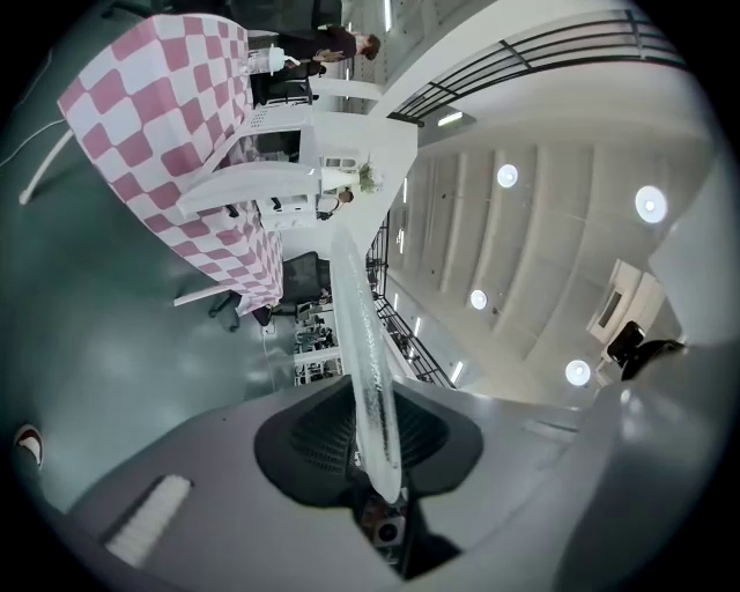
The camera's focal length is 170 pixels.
Q1. Compute the depth of the surface at column 230, row 228 in camera coordinates. Tell me briefly.
A1. The surface at column 230, row 228 sits about 453 mm away.

Q2. Which of the surface at column 252, row 268 and the surface at column 222, row 230 is at the greater distance from the camera? Tell me briefly.
A2. That would be the surface at column 252, row 268.

Q3. How far apart, point to point, are the surface at column 252, row 268 and the surface at column 222, row 230? Tell me briefly.
A3. Estimated: 303 mm.

Q4. How distant is the surface at column 380, row 420 from the surface at column 230, row 228? Tell me briefly.
A4. Approximately 636 mm.

Q5. I need to know: is the surface at column 383, row 394 nearer the camera than the surface at column 245, row 327 is? (yes/no)
A5. yes

Q6. So how far away from us is the surface at column 380, row 420 in this picture? Tell me briefly.
A6. Depth: 86 mm.

Q7. Camera distance of the surface at column 349, row 390? Tell me briefly.
A7. Around 95 mm.

